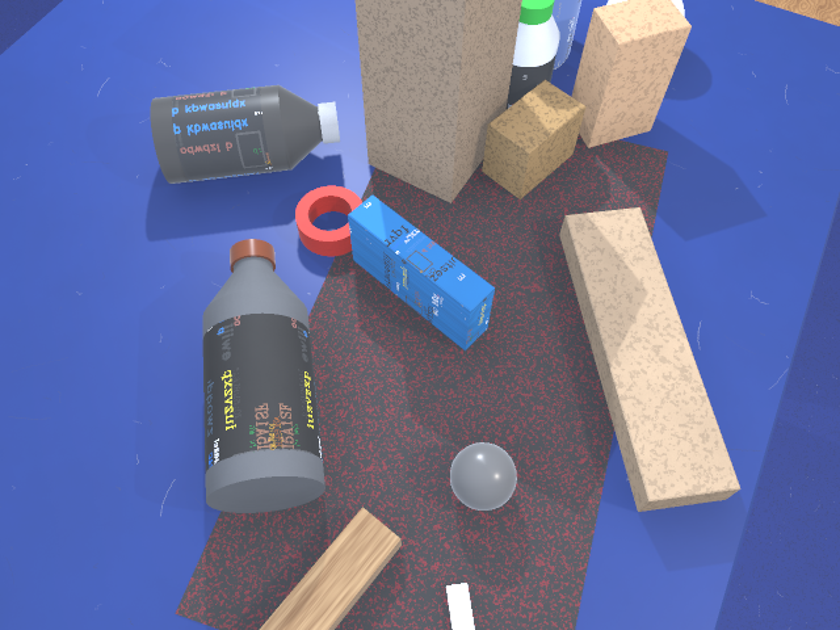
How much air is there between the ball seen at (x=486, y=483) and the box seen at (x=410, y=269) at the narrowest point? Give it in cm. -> 7.4 centimetres.
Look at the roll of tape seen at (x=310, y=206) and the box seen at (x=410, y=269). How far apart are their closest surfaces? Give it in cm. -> 0.7 centimetres.
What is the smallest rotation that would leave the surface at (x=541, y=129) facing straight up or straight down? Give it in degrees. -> 0 degrees.
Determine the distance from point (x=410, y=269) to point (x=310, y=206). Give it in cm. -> 10.9 centimetres.
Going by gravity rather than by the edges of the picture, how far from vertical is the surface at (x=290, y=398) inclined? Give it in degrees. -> 51 degrees.
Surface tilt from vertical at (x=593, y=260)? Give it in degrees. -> 90 degrees.
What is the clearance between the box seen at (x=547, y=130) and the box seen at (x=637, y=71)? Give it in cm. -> 1.5 centimetres.
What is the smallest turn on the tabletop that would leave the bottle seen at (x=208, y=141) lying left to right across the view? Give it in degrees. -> 9 degrees.
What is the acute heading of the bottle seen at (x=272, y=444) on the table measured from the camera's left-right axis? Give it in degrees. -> 81 degrees.
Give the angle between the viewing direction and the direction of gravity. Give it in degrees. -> 29 degrees.
